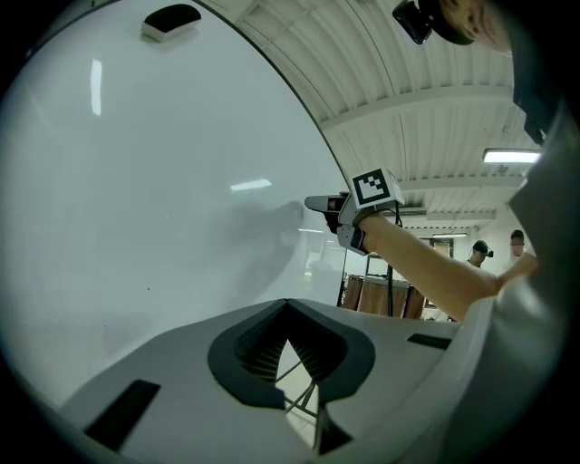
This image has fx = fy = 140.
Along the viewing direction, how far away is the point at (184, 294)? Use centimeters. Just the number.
14.6
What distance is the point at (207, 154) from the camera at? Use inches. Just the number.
6.4
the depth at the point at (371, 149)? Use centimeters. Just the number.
172.0
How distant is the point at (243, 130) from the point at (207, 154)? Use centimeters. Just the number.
8.9
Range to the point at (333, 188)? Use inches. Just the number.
22.5
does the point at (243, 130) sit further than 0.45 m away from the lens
No
